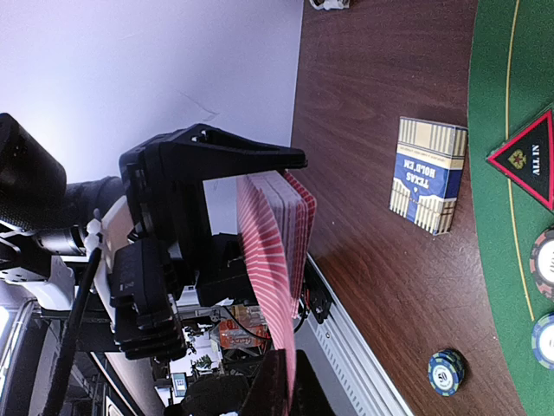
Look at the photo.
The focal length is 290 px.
Measured from the camera, the surface at column 474, row 295 is 0.198 meters away.
From where the picture was taken, the surface at column 424, row 176 is about 0.227 meters away.
The camera depth at the surface at column 428, row 264 is 0.252 meters.
